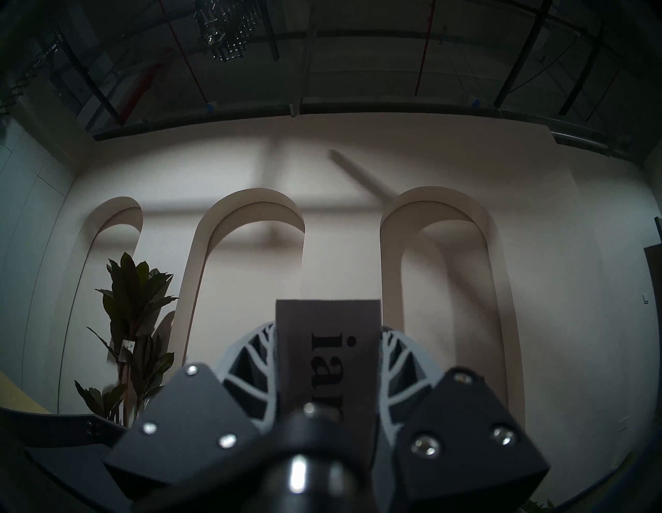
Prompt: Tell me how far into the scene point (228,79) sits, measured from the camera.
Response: Roughly 3.45 m from the viewpoint.

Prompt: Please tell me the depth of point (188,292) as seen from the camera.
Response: Roughly 1.65 m.

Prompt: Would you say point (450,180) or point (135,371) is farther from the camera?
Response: Point (450,180), it's more distant.

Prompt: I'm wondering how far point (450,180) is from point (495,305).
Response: My estimate is 0.91 m.

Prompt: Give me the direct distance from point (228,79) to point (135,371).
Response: Around 4.02 m, point to point.

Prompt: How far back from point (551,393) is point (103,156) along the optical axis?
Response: Close to 1.07 m.

